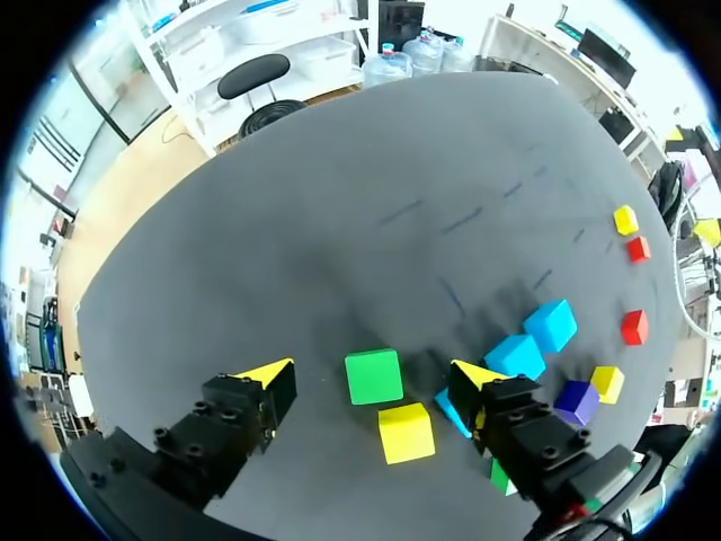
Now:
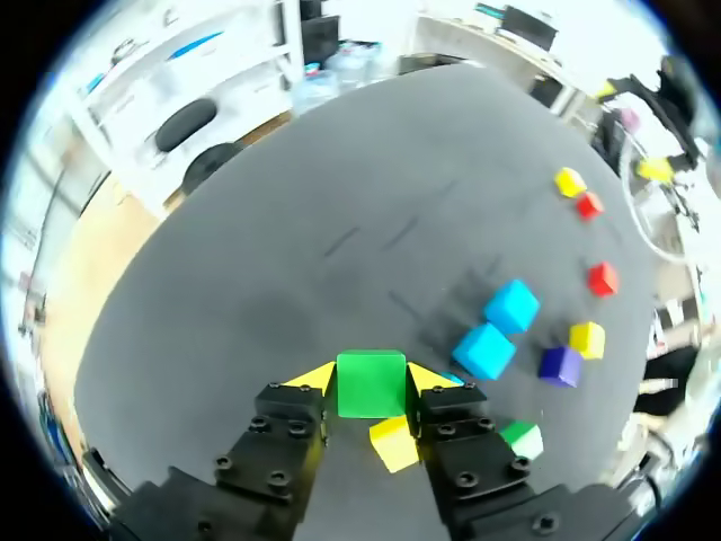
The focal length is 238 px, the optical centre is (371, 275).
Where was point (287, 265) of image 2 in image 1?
[340, 226]
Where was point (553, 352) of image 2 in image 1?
[575, 385]
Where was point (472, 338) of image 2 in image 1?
[509, 346]
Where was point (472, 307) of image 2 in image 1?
[514, 315]
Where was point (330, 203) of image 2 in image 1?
[396, 175]
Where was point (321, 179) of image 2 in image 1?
[391, 150]
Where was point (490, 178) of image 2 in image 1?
[554, 194]
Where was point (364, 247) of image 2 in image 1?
[422, 227]
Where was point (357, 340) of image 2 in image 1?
[394, 320]
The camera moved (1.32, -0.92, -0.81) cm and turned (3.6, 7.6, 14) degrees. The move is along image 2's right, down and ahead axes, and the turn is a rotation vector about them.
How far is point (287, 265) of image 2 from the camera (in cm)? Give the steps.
In image 1: (340, 226)
Lens distortion: small
With the camera's turn undone = (340, 226) rotated by (-3.6, -7.6, -14) degrees = (298, 253)
Parallax in y = 253 − 265 = -12 px
Pixels from centre = 253 − 275 = -22 px
Depth = (focal length × move down − pixels from centre × move ahead) ÷ parallax = (238 × (-0.92) − (-22) × (-0.81)) ÷ (-12) = (-218.96 − 17.82) ÷ (-12) = -236.78 ÷ (-12) = 19.7 cm
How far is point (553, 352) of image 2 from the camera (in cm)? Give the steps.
In image 1: (575, 385)
Lens distortion: too large to triangulate
Depth ≈ 16.3 cm
